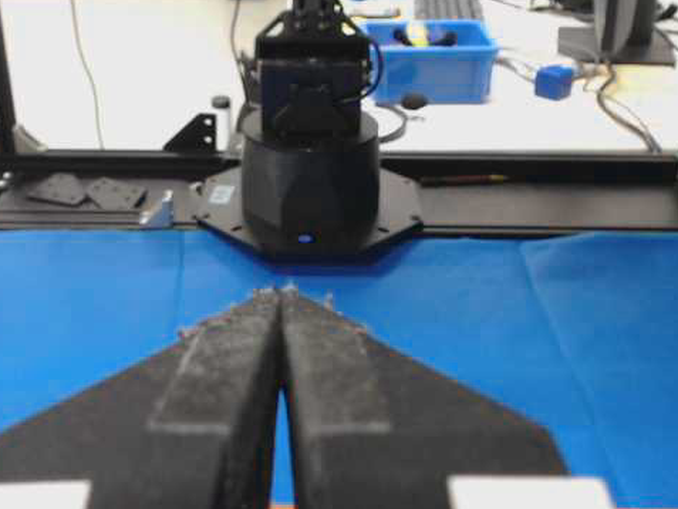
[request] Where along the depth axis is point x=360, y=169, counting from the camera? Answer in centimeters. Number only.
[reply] 64.8
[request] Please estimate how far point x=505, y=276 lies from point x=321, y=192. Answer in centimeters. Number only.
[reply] 13.6
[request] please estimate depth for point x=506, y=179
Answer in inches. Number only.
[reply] 31.5
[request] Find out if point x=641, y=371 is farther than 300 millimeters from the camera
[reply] yes
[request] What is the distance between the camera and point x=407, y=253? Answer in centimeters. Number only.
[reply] 64.5
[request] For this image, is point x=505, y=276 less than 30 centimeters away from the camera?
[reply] no
